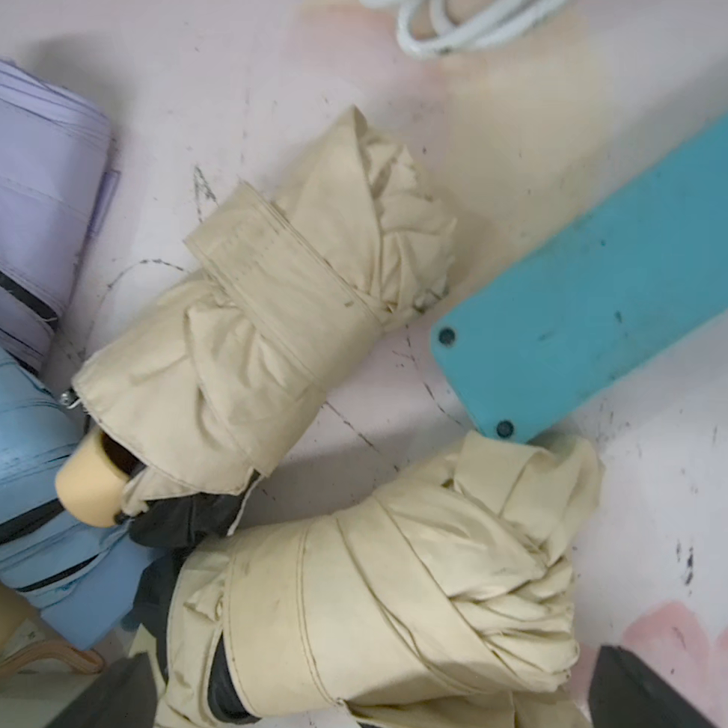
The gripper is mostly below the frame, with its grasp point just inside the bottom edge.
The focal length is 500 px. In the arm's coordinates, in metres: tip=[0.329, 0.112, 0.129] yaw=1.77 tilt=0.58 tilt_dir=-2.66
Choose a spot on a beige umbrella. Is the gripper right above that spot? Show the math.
Beige umbrella: at (401, 572)
Where the gripper would land: (403, 593)
Offset right in the image ≈ -0.001 m
Offset up in the image ≈ 0.006 m
Image right, in the arm's axes = (cos(yaw), sin(yaw)) = (cos(1.77), sin(1.77)) = (-0.198, 0.980)
Image up, in the arm's axes = (-sin(yaw), cos(yaw)) = (-0.980, -0.198)
Move = offset right × image right + offset up × image up = -0.001 × (-0.198, 0.980) + 0.006 × (-0.980, -0.198) = (-0.006, -0.002) m
Goal = tip + move = (0.329, 0.112) + (-0.006, -0.002) = (0.323, 0.110) m
Distance to move = √((-0.006)² + (-0.002)²) = 0.006 m
Lined up (within 0.02 m)? 0.006 < 0.02, so yes
